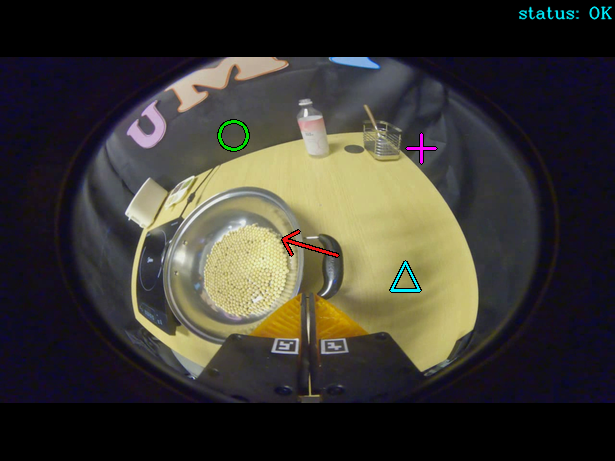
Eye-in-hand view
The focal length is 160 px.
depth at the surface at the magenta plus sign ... 42.8 centimeters
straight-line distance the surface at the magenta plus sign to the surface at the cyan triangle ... 64.8 centimeters
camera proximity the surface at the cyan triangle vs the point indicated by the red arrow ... the surface at the cyan triangle
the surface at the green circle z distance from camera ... 38.7 centimeters
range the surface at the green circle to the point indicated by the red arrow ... 47.7 centimeters
